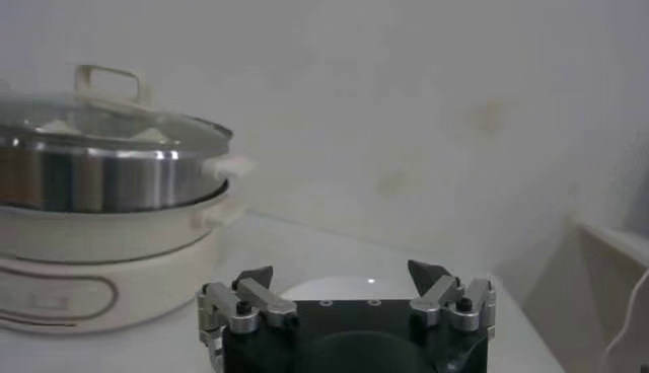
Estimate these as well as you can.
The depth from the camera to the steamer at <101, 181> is 12.2 inches.
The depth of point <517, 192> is 27.9 inches.
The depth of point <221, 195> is 16.8 inches.
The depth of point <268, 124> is 29.4 inches.
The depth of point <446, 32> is 25.3 inches.
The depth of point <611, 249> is 25.2 inches.
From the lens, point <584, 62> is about 24.7 inches away.
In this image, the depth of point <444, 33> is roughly 25.3 inches.
